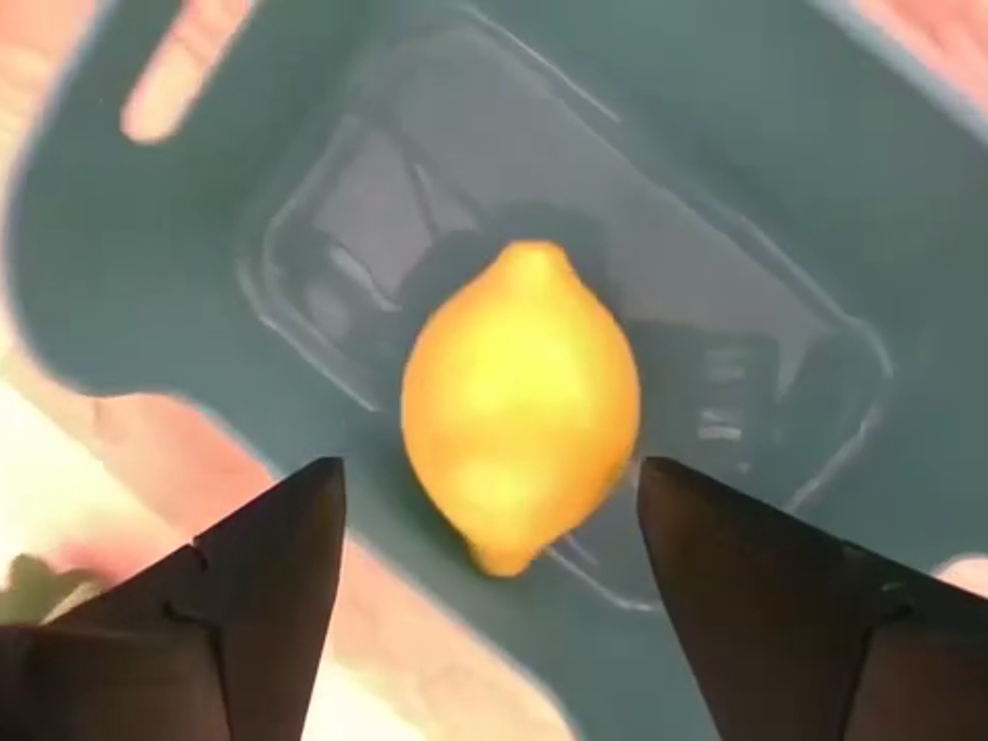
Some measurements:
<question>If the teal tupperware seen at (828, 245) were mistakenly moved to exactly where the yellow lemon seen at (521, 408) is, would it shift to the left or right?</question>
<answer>Left</answer>
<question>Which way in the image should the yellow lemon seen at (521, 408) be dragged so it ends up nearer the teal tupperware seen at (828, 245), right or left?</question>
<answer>Right</answer>
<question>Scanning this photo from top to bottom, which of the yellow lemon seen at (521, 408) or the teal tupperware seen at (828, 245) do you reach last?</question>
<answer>The yellow lemon</answer>
